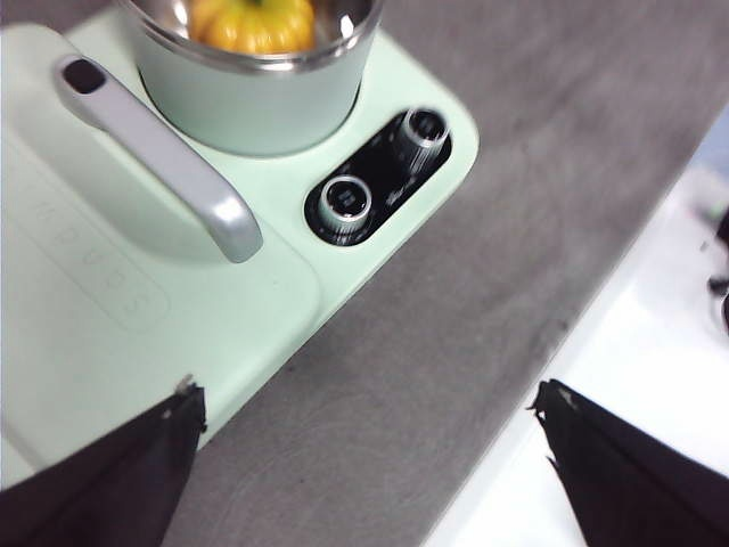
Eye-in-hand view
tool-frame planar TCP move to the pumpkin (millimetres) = 70 to the left; 100 up
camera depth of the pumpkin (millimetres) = 310
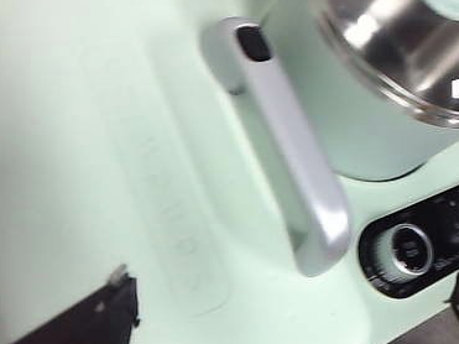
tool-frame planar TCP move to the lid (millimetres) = 63 to the right; 42 up
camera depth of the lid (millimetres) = 312
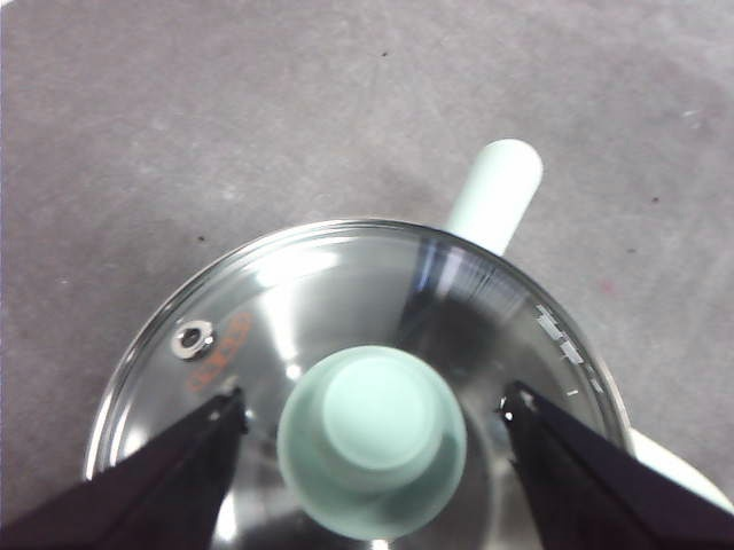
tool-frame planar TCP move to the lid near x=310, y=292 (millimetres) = 23 to the left; 4 up
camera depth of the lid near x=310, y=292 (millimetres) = 177
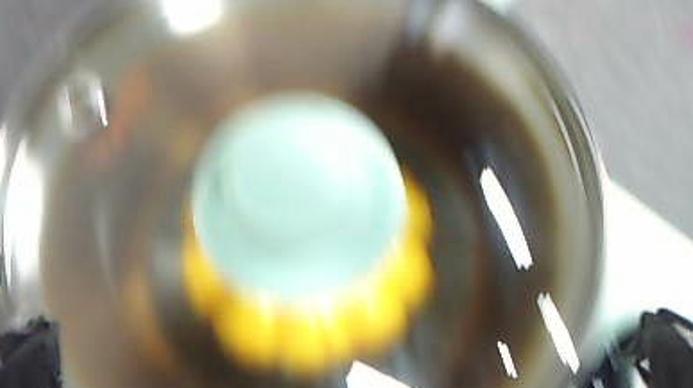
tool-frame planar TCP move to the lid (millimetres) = 13 to the left; 3 up
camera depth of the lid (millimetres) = 167
